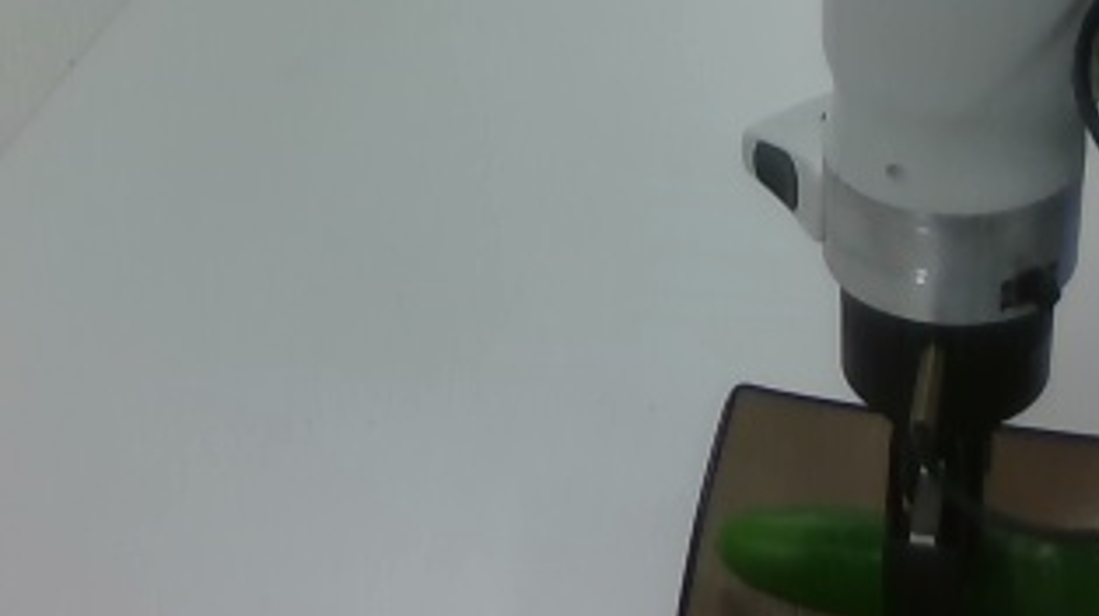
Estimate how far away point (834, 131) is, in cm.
72.8
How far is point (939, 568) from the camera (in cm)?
76.5
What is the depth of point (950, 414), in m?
0.759
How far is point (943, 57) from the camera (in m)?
0.669
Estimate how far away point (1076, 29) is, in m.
0.673
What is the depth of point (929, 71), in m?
0.673
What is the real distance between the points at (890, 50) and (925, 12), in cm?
2.0
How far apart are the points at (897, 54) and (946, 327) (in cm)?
13.4
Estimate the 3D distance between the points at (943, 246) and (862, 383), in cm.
8.6
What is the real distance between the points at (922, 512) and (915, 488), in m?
0.010
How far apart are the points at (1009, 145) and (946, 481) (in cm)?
14.6
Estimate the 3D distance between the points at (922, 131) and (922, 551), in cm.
16.6
